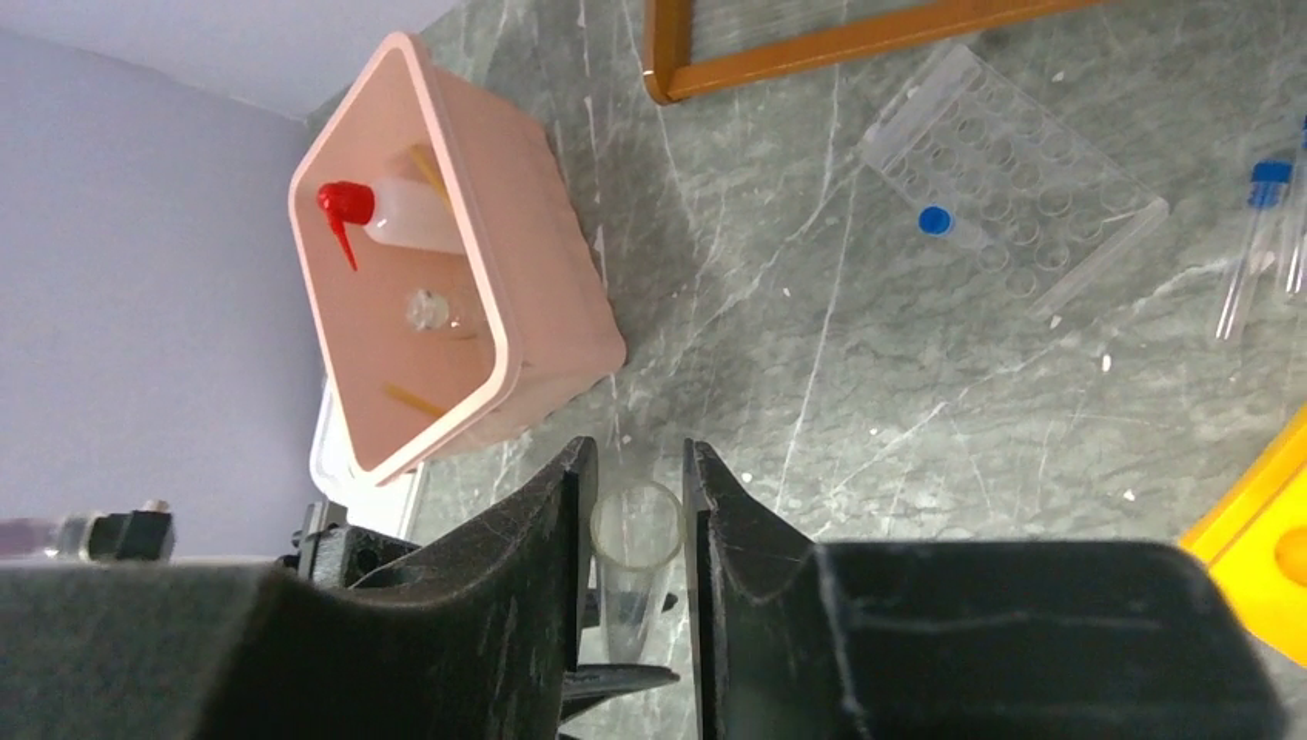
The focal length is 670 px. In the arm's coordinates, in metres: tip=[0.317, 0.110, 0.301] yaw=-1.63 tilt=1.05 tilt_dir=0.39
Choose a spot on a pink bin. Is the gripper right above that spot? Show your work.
Pink bin: at (501, 376)
Going straight down, the gripper lands at: (970, 411)
Gap right in the image ≈ -0.230 m
Gap up in the image ≈ 0.021 m
Image right, in the arm's axes = (cos(yaw), sin(yaw)) = (cos(-1.63), sin(-1.63)) = (-0.059, -0.998)
Image up, in the arm's axes = (-sin(yaw), cos(yaw)) = (0.998, -0.059)
Move = gap right × image right + gap up × image up = -0.230 × (-0.059, -0.998) + 0.021 × (0.998, -0.059) = (0.035, 0.228) m
Target = tip + move = (0.317, 0.110) + (0.035, 0.228) = (0.352, 0.338) m
Distance to move = √(0.035² + 0.228²) = 0.231 m
Lined up (within 0.02 m)? 0.231 ≥ 0.02, so no
